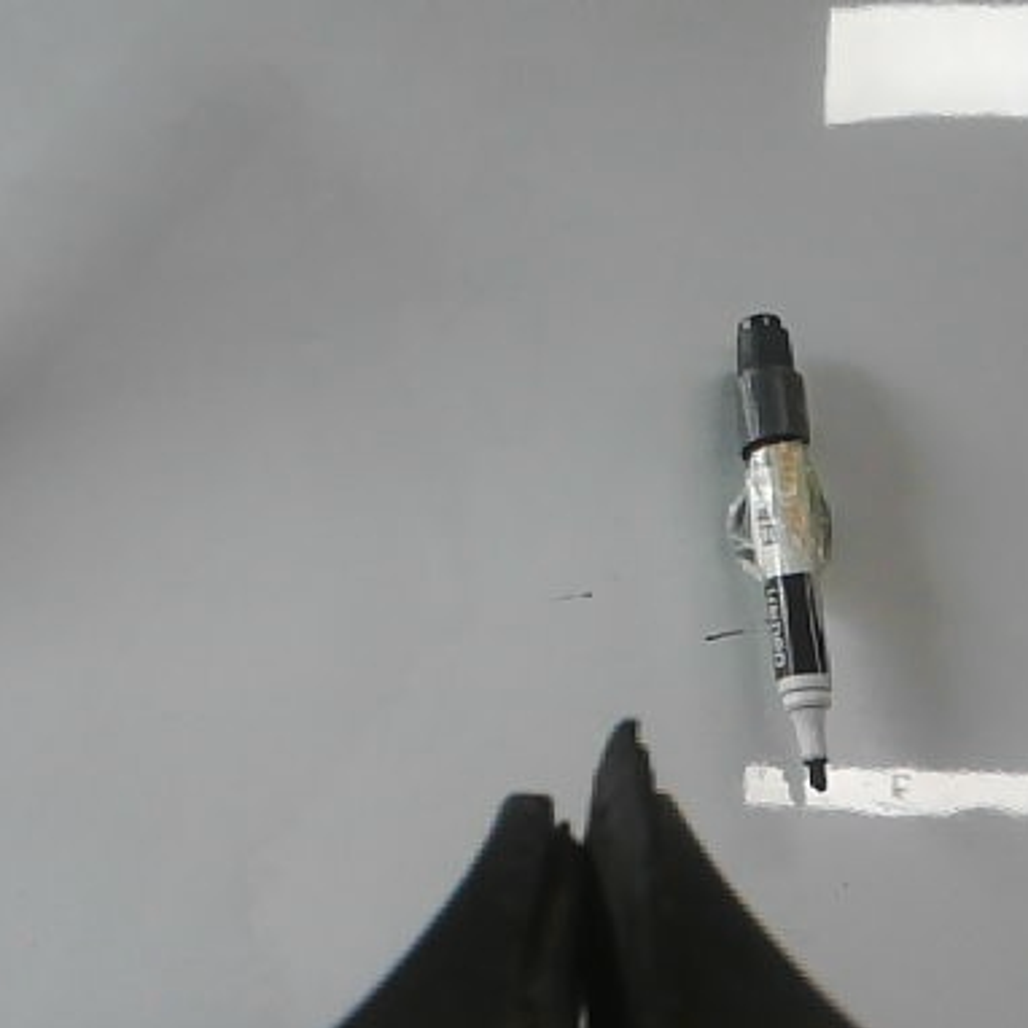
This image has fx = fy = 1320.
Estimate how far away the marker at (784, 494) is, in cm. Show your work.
Real size ≈ 12.9 cm
Edge pixels: (772, 317), (804, 768)
Apparent size = √((804 - 772)² + (768 - 317)²) = 452 px
Distance = focal length × real size / apparent size = 1320 × 12.9 / 452 = 37.7 cm
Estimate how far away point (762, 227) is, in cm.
41.3
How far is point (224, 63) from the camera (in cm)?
42.9
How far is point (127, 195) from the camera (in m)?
0.418
